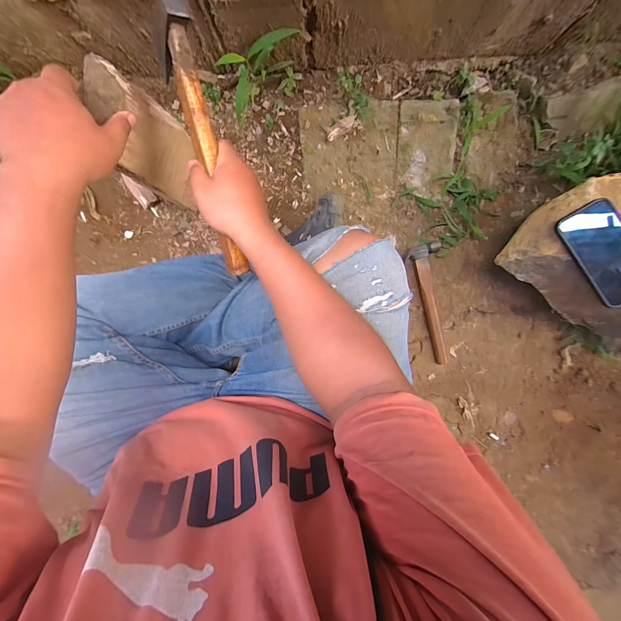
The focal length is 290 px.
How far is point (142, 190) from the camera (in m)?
0.635
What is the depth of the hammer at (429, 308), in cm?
66.2
